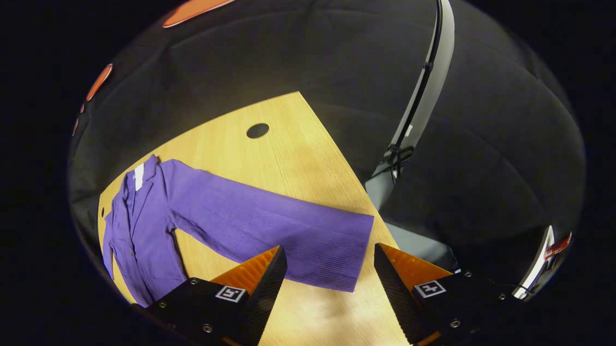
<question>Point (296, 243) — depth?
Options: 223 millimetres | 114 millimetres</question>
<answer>223 millimetres</answer>
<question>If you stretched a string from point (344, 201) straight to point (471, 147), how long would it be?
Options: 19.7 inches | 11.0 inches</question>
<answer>19.7 inches</answer>
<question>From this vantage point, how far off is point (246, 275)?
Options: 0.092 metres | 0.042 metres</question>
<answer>0.092 metres</answer>
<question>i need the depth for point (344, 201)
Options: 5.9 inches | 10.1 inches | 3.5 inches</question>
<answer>10.1 inches</answer>
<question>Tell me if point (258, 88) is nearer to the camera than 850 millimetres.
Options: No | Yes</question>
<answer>Yes</answer>
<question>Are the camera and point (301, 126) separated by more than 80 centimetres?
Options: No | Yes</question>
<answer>No</answer>
